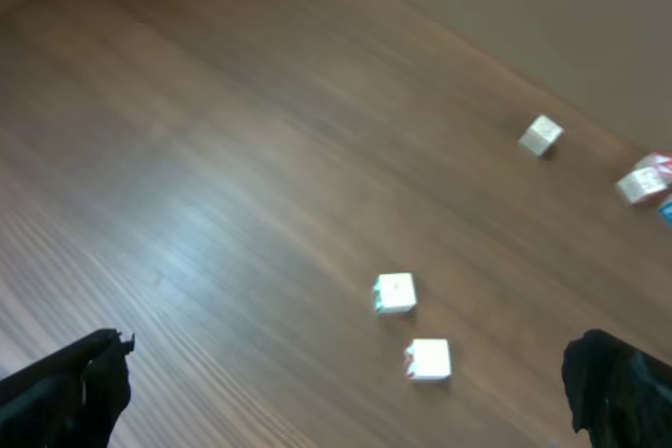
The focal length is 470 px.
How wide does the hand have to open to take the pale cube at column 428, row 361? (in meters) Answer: ~0.038 m
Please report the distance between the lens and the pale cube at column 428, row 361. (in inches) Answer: ~15.5 in
